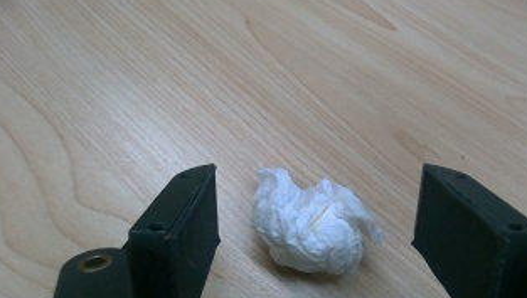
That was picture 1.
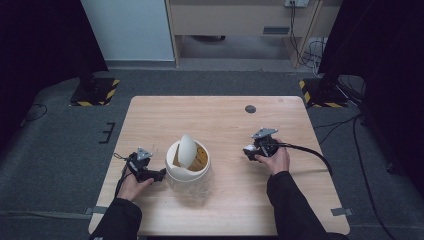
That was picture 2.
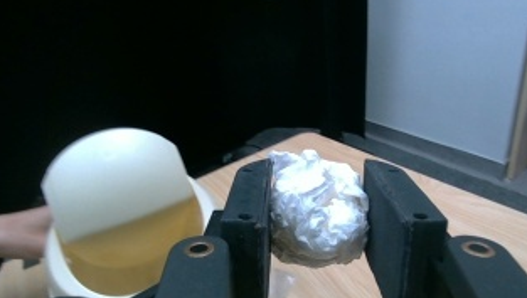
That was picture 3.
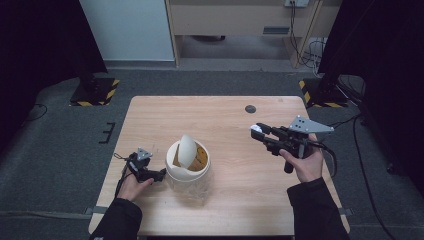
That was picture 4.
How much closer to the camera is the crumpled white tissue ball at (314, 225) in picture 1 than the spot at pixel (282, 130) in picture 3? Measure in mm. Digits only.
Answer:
1639
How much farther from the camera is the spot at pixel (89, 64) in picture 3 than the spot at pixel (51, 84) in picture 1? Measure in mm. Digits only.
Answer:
963
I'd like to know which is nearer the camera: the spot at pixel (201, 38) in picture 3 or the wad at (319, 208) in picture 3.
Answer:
wad at (319, 208) in picture 3
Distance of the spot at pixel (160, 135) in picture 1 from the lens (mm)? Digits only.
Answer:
151
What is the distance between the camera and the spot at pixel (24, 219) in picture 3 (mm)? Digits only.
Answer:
380
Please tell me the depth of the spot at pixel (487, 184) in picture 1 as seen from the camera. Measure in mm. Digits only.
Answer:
145
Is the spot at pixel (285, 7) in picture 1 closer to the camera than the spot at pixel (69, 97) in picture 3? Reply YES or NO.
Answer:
YES
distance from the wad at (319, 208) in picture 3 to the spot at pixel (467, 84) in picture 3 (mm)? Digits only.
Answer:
1652
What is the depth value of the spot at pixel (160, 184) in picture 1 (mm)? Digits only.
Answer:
140
